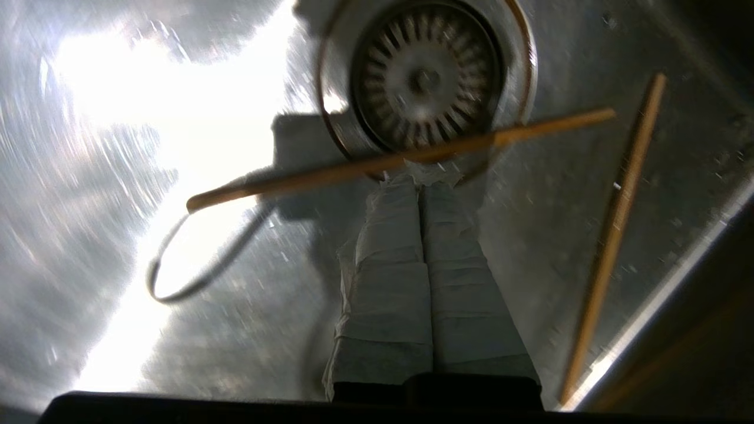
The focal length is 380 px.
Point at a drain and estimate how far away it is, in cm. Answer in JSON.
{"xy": [425, 77], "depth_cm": 20.9}
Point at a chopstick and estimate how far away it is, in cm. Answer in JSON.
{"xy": [307, 180], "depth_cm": 20.9}
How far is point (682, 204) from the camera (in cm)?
26.5
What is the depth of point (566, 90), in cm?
22.6
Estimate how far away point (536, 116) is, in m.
0.23
